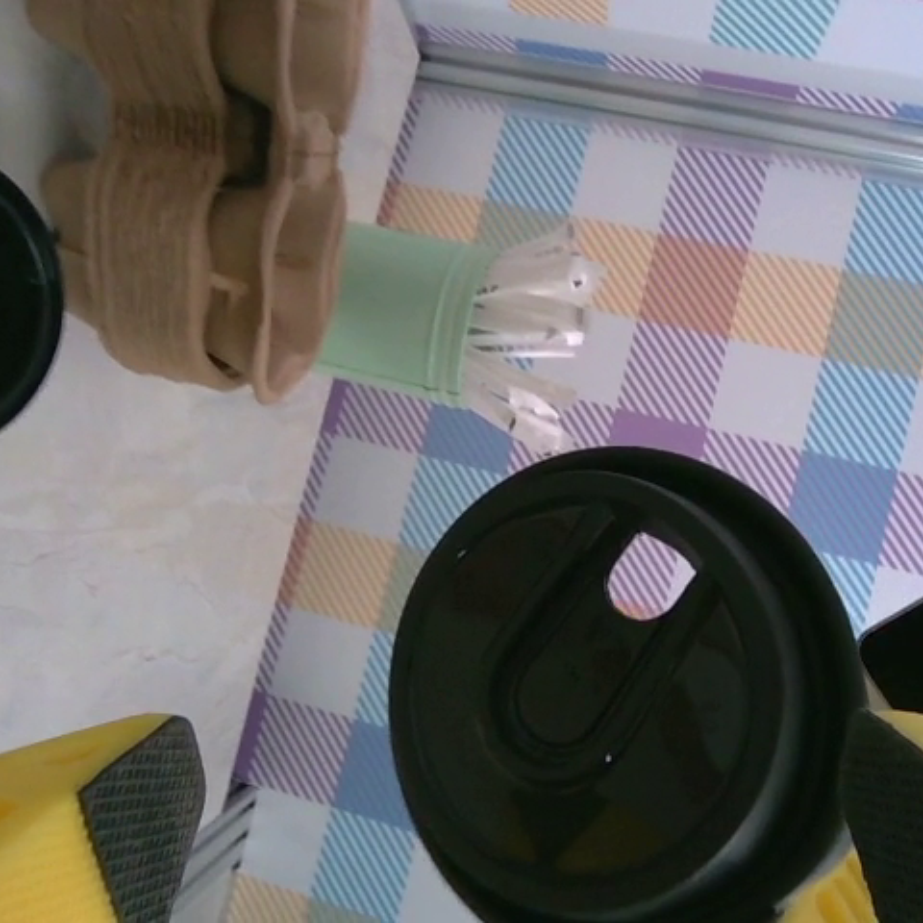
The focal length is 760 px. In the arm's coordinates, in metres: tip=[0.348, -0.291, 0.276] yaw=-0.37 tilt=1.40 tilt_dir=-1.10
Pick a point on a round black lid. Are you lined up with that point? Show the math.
Round black lid: at (629, 700)
Going straight down, the gripper lands: left of the image
Offset right in the image: about 0.012 m
Offset up in the image: about -0.032 m
Image right, in the arm's axes = (cos(yaw), sin(yaw)) = (cos(-0.37), sin(-0.37)) = (0.932, -0.362)
Image up, in the arm's axes = (-sin(yaw), cos(yaw)) = (0.362, 0.932)
Move = offset right * image right + offset up * image up = 0.012 * (0.932, -0.362) + (-0.032) * (0.362, 0.932) = (0.000, -0.034) m
New position = tip + move = (0.348, -0.291) + (0.000, -0.034) = (0.348, -0.325) m
Length of the move = sqrt(0.000^2 + (-0.034)^2) = 0.034 m
Lined up (within 0.02 m)? 0.034 >= 0.02, so no
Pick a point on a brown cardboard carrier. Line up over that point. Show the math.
Brown cardboard carrier: at (197, 210)
Going straight down, the gripper lands: left of the image
Offset right in the image: about 0.160 m
Offset up in the image: about -0.118 m
Image right, in the arm's axes = (cos(yaw), sin(yaw)) = (cos(-0.37), sin(-0.37)) = (0.932, -0.362)
Image up, in the arm's axes = (-sin(yaw), cos(yaw)) = (0.362, 0.932)
Move = offset right * image right + offset up * image up = 0.160 * (0.932, -0.362) + (-0.118) * (0.362, 0.932) = (0.106, -0.168) m
New position = tip + move = (0.348, -0.291) + (0.106, -0.168) = (0.454, -0.459) m
Length of the move = sqrt(0.106^2 + (-0.168)^2) = 0.199 m
Lined up to begin with (within 0.02 m)? 0.199 >= 0.02, so no
